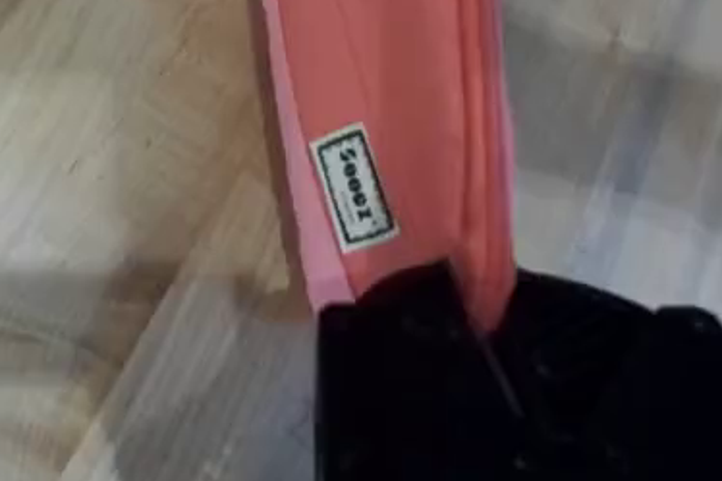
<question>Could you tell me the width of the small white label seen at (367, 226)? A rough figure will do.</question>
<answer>About 15 millimeters.</answer>
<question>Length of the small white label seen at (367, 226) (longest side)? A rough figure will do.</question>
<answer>About 34 millimeters.</answer>
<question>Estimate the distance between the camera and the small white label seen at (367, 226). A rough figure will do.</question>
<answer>About 201 millimeters.</answer>
